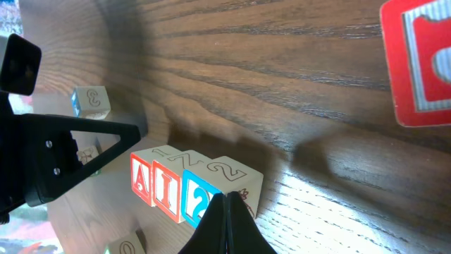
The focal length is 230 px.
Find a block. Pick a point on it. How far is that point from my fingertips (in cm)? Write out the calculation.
Where the fingertips would meet: pixel (222, 209), depth ~ 9.5 cm
Block: pixel (223, 176), depth ~ 11.2 cm
Forward = object depth - fingertip depth = 11.2 - 9.5 = 1.7 cm
Right of the fingertips ~ 0.0 cm
Down from the fingertips ~ -1.0 cm
Total distance = sqrt(forward**2 + right**2 + down**2) = sqrt(1.7**2 + 0.0**2 + (-1.0)**2) = 2.0 cm
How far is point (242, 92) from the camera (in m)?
0.122
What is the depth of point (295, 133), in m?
0.103
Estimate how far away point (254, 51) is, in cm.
11.3
